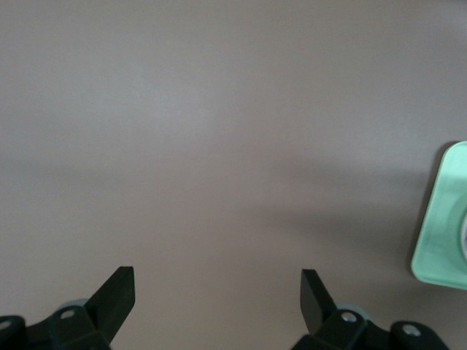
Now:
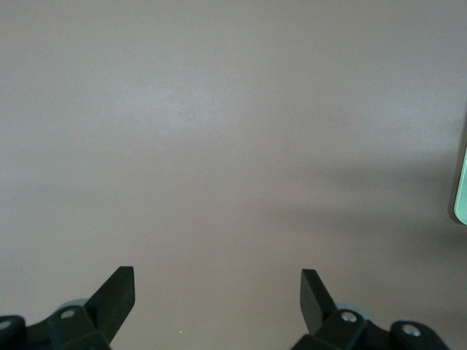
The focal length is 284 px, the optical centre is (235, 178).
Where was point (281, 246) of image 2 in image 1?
[231, 287]
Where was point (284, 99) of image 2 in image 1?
[247, 131]
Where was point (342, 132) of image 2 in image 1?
[306, 173]
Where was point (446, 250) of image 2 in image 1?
[400, 304]
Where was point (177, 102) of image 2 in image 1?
[130, 120]
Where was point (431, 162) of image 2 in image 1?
[393, 214]
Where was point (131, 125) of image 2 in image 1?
[76, 139]
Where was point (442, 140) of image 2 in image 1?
[406, 192]
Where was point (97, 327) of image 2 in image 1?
on the gripper
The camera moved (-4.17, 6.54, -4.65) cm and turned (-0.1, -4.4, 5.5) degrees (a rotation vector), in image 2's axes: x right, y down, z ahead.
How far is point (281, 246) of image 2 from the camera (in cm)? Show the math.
Same point in image 1: (231, 287)
Lens distortion: small
Without the rotation = (231, 287) rotated by (0.1, 4.4, -5.5) degrees = (263, 286)
Disparity in y = 286 - 246 = 40 px
Pixels from centre = 286 - 178 = 108 px
Depth = (focal length * move down - pixels from centre * move ahead) / disparity = (284 * 6.54 - 108 * (-4.65)) / 40 = (1857.36 - (-502.2)) / 40 = 2359.56 / 40 = 59.0 cm
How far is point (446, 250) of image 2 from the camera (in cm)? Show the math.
Same point in image 1: (400, 304)
Lens distortion: small
Without the rotation = (400, 304) rotated by (0.1, 4.4, -5.5) degrees = (443, 292)
Disparity in y = 292 - 250 = 42 px
Pixels from centre = 292 - 178 = 114 px
Depth = (focal length * move down - pixels from centre * move ahead) / disparity = (284 * 6.54 - 114 * (-4.65)) / 42 = (1857.36 - (-530.1)) / 42 = 2387.46 / 42 = 56.8 cm
